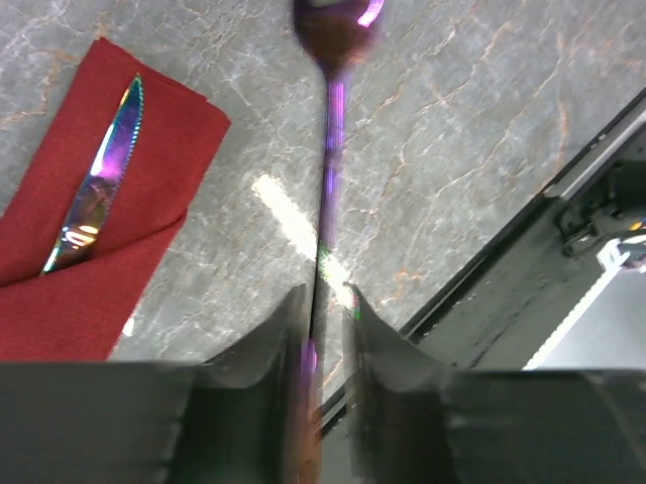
<question>Estimate depth: the surface at column 74, row 77. No need to be exact.</question>
<answer>245 millimeters</answer>
<question>Can you tell how far the surface at column 292, row 188 is from the camera? No need to be exact.</question>
<answer>305 millimeters</answer>
<question>Tell me how far into the scene the surface at column 118, row 57 sits, measured from the camera. No need to be exact.</question>
<answer>233 millimeters</answer>
